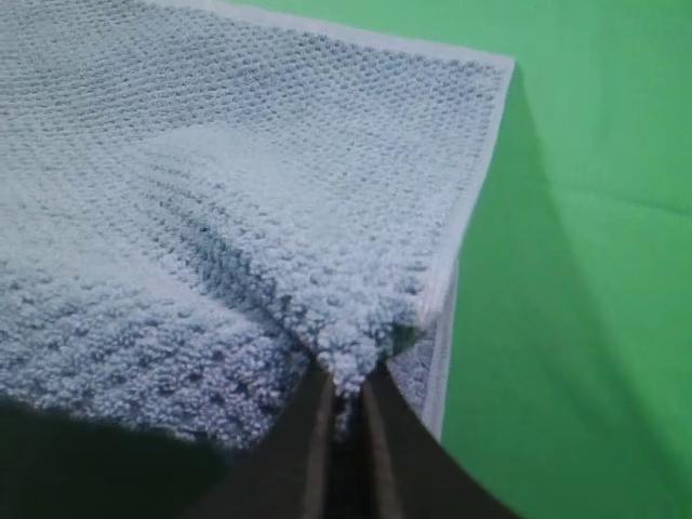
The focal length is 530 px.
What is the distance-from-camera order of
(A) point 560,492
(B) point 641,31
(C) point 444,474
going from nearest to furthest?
(C) point 444,474, (A) point 560,492, (B) point 641,31

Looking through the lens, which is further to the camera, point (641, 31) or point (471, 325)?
point (641, 31)

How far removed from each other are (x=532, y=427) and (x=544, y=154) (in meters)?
0.171

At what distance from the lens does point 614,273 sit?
325 millimetres

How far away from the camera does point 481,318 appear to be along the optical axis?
321mm

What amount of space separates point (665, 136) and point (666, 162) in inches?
0.74

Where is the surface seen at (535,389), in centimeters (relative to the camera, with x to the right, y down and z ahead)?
(10.9, 8.2, 30.7)

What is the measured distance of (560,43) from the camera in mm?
376

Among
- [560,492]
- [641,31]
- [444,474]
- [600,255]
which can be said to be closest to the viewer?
[444,474]

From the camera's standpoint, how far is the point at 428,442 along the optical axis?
8.5 centimetres

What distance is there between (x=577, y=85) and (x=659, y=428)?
221 millimetres

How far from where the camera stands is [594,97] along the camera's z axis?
362 millimetres

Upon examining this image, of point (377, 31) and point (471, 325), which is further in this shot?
point (377, 31)

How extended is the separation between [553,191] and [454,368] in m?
0.130

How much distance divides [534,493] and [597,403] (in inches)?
2.40

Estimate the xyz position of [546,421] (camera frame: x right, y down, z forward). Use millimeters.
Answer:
(113, 97, 301)

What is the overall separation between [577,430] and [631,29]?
275mm

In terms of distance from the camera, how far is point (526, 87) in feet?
1.204

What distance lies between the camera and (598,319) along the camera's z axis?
317mm

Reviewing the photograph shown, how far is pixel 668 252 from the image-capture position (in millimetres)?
326

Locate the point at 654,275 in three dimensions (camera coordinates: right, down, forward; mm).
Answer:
(185, 17, 323)

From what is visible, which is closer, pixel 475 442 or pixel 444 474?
pixel 444 474

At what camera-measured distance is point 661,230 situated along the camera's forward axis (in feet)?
1.085
